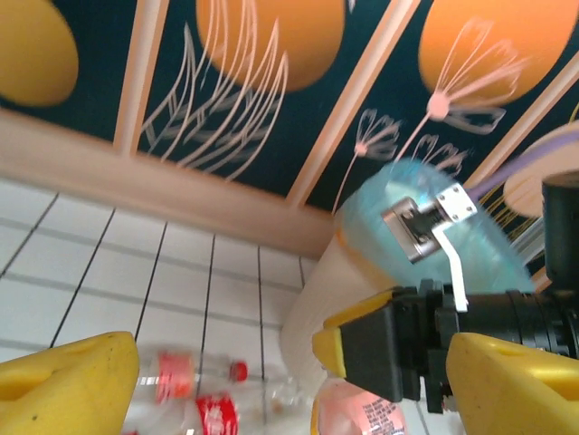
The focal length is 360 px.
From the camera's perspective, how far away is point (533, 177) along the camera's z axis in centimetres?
78.4

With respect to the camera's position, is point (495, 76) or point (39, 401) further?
point (495, 76)

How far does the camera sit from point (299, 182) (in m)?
0.742

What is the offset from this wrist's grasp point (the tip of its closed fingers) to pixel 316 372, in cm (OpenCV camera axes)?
(4.1, 19.3, 44.0)

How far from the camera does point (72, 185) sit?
2.253 ft

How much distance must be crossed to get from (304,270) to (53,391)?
2.418 ft

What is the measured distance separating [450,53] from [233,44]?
0.364 m

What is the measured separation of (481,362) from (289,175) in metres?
0.664

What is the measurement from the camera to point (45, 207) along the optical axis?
0.628 metres

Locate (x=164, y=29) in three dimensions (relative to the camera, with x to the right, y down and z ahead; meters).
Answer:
(-0.190, -0.292, 0.545)

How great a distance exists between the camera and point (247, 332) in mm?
609

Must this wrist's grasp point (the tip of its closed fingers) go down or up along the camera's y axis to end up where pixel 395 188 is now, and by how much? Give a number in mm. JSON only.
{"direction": "up", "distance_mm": 84}

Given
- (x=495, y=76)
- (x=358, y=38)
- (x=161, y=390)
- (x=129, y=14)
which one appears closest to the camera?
(x=161, y=390)

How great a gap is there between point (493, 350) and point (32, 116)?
748mm

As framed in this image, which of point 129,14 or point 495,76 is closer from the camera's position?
point 129,14

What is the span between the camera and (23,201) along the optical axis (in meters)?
0.616

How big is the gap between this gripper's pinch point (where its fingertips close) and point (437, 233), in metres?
0.159

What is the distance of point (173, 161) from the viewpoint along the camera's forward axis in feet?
2.253

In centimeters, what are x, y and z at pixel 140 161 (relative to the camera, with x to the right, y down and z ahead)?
(-28.1, -11.0, 68.0)

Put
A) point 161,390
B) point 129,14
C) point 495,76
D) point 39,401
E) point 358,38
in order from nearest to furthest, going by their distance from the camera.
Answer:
point 39,401 < point 161,390 < point 129,14 < point 358,38 < point 495,76

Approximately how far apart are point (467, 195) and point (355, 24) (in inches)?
18.03

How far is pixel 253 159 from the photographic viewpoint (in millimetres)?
700

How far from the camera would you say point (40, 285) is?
518mm

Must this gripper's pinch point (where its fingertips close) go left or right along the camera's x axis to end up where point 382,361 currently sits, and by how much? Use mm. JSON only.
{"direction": "right", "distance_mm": 56}

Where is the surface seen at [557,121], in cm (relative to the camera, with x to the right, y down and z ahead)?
(53.6, -19.4, 70.3)

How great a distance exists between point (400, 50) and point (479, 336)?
2.004ft

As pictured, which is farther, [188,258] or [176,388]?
[188,258]
